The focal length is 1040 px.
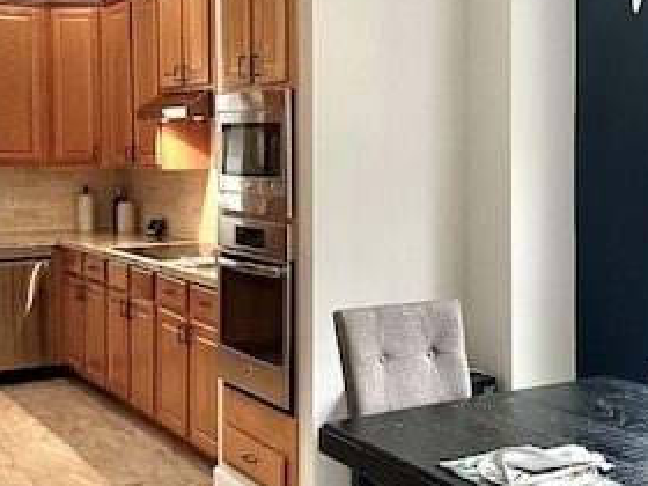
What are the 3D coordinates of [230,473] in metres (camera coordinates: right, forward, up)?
(-0.37, 4.33, -0.92)

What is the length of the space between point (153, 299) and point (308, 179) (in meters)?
1.79

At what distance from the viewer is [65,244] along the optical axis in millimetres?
6335

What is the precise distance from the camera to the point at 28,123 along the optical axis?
6.64 metres

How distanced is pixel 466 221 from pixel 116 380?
8.20 ft

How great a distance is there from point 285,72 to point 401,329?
1132 mm

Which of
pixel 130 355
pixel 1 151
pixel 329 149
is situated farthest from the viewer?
pixel 1 151

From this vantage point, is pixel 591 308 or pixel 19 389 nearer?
pixel 591 308

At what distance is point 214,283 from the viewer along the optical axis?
448 cm

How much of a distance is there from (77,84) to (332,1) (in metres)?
3.42

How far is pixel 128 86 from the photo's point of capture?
6.27m

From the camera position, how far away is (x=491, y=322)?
3.89 metres

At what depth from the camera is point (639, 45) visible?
11.7 ft

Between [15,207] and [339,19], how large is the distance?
4010 millimetres

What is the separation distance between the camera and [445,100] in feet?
12.7

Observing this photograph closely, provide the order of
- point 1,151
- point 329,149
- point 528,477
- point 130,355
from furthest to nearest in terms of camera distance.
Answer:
1. point 1,151
2. point 130,355
3. point 329,149
4. point 528,477

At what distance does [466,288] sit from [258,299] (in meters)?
0.79

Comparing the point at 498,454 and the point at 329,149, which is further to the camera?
the point at 329,149

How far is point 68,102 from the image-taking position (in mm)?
6648

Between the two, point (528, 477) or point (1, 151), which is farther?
point (1, 151)

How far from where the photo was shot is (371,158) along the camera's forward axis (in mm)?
3742

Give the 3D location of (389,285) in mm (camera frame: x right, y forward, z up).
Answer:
(245, 3823, -154)

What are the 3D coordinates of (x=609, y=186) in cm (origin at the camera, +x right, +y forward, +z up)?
(105, 374, 21)
